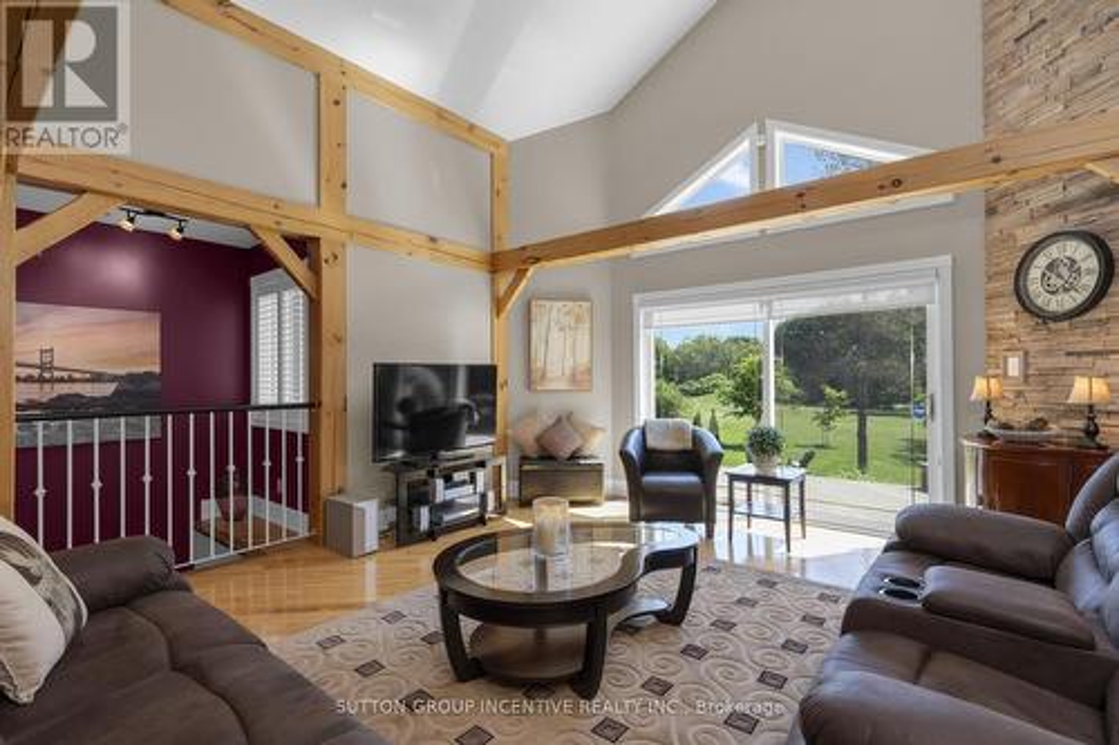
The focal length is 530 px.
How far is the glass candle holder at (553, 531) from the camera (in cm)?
250.0
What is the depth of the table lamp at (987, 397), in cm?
352.7
